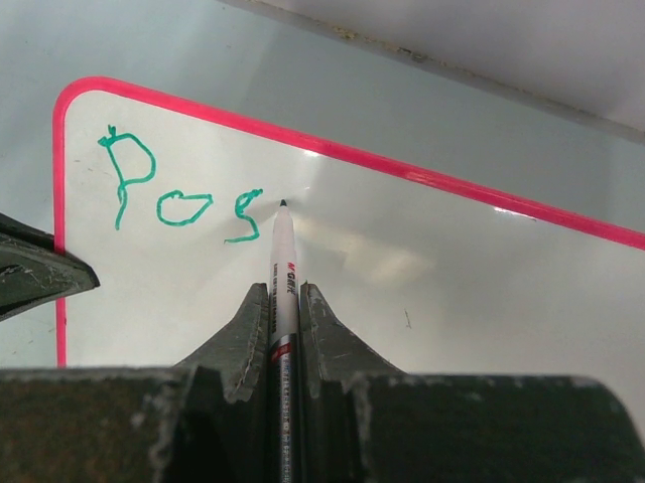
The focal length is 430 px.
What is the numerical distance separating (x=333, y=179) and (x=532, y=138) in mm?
381

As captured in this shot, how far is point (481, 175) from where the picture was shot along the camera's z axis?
0.459m

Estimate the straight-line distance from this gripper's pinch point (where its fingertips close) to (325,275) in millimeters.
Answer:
58

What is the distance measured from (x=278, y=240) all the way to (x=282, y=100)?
13.40 inches

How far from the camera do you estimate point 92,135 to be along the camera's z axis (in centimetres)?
19.1

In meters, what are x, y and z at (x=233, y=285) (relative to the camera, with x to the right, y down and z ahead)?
(-0.045, 0.022, 0.215)

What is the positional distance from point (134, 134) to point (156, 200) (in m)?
0.032

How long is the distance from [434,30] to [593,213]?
0.254 metres

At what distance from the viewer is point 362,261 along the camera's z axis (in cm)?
20.0

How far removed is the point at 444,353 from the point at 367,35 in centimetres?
42.1

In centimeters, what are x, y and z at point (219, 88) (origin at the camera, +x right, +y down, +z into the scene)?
(-11.3, -16.7, 46.4)

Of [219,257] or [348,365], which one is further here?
[219,257]

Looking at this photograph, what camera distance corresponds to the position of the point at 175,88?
0.458 m

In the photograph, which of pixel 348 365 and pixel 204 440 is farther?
pixel 348 365

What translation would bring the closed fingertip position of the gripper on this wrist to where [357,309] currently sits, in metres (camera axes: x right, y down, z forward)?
(0.029, 0.015, 0.062)

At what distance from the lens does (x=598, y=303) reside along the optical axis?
7.58 inches

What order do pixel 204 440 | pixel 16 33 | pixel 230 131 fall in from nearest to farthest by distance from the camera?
pixel 204 440
pixel 230 131
pixel 16 33

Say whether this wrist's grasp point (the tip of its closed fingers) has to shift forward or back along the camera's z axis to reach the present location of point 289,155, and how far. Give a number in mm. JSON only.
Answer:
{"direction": "forward", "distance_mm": 35}

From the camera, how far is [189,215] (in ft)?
0.662

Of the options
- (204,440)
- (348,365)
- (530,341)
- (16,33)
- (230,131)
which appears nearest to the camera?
(204,440)

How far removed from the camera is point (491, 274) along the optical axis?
19.4cm

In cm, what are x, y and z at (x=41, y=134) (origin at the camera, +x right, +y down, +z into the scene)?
(-28.9, -11.1, 42.2)

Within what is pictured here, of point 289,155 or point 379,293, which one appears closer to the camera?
point 289,155

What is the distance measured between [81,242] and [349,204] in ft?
0.463

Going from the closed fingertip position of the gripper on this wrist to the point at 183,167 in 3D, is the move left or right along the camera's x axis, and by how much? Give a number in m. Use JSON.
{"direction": "left", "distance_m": 0.050}

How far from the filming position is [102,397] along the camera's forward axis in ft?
0.105

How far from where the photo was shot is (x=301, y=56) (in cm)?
49.3
